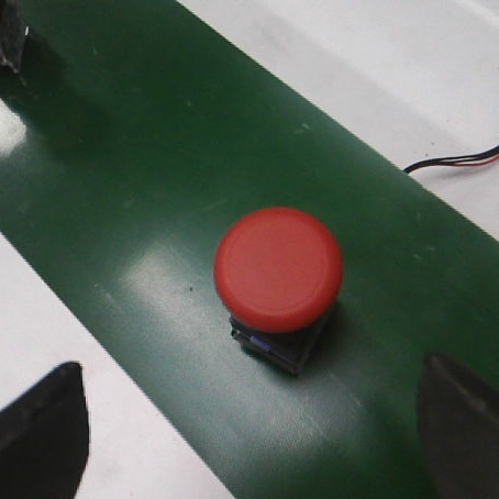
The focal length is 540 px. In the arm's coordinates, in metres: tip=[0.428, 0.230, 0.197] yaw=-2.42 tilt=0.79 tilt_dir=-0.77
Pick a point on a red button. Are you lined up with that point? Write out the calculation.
Red button: at (278, 263)
Spot straight below the gripper: (286, 443)
Error right in the image ~ 0.003 m
Error up in the image ~ 0.047 m
Image right, in the arm's axes = (cos(yaw), sin(yaw)) = (cos(-2.42), sin(-2.42)) = (-0.751, -0.661)
Image up, in the arm's axes = (-sin(yaw), cos(yaw)) = (0.661, -0.751)
Move = error right * image right + error up * image up = 0.003 * (-0.751, -0.661) + 0.047 * (0.661, -0.751) = (0.029, -0.037) m
Goal = tip + move = (0.428, 0.230) + (0.029, -0.037) = (0.457, 0.193) m
Length of the move = sqrt(0.029**2 + (-0.037)**2) = 0.047 m
Lined up (within 0.02 m)? 0.047 >= 0.02, so no
